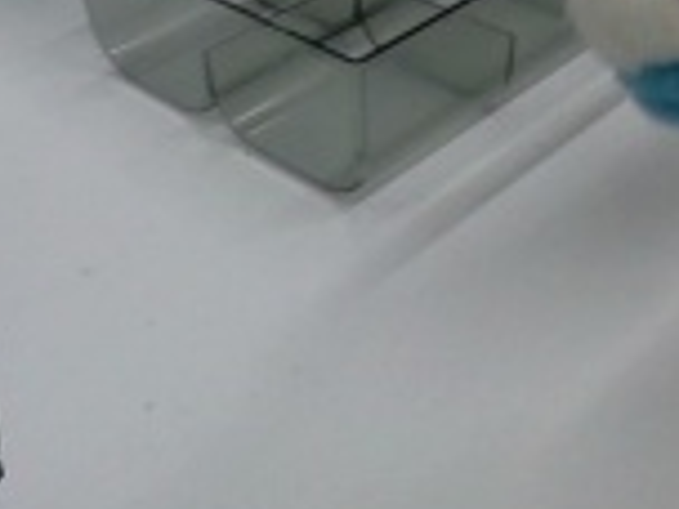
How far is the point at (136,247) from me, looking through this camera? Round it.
0.26 m
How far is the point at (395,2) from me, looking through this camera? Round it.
0.33 m
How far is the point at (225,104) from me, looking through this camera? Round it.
0.28 m
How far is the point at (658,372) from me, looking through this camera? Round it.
0.21 m
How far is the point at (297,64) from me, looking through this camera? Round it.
0.24 m
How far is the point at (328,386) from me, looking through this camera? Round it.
0.22 m
